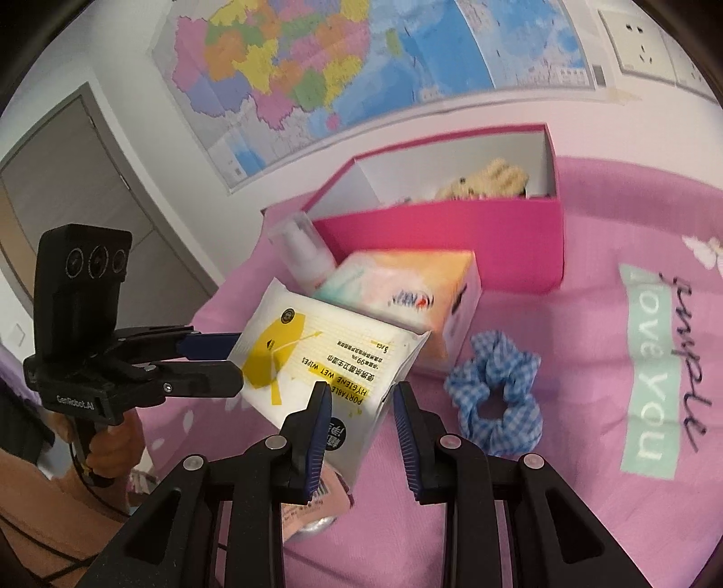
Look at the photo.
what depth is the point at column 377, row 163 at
~360 millimetres.
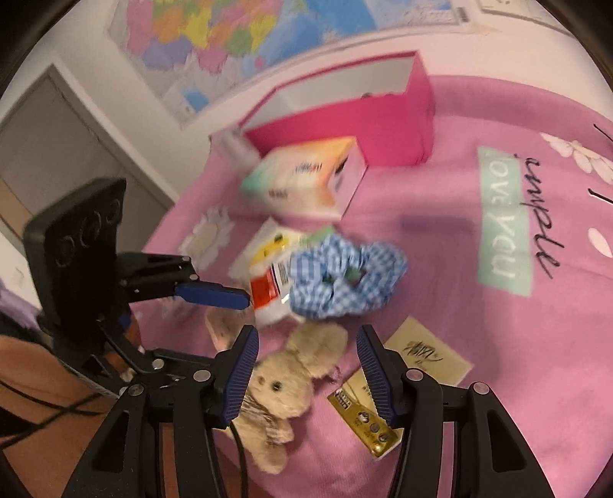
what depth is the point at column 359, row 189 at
~247 millimetres.
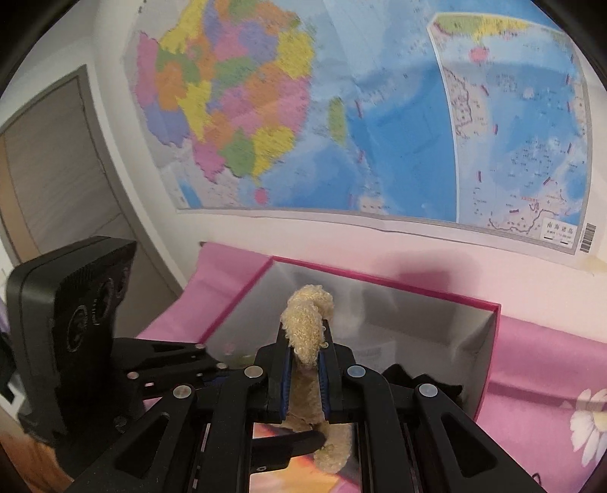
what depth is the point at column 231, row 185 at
~374 millimetres.
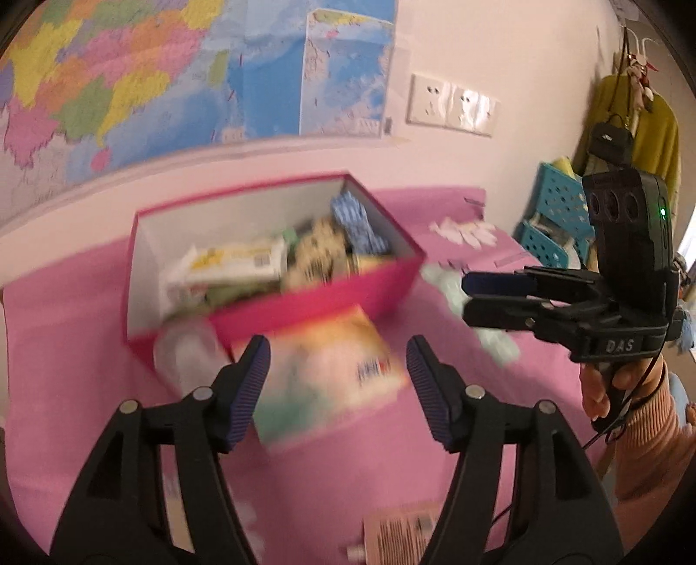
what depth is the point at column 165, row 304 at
~272 millimetres.
